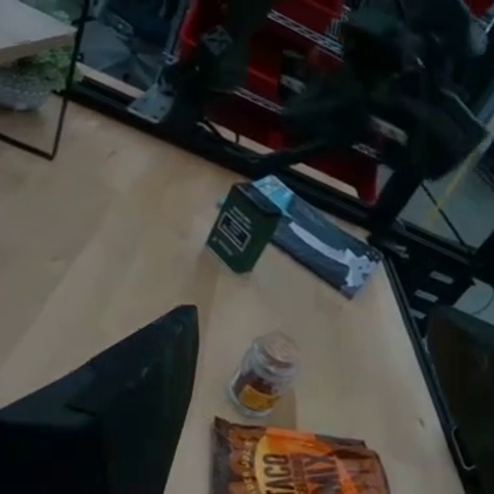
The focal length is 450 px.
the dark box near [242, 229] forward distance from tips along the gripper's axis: 352 mm
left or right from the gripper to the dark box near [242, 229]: Left
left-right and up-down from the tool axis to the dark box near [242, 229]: 46 mm to the left, 83 mm down
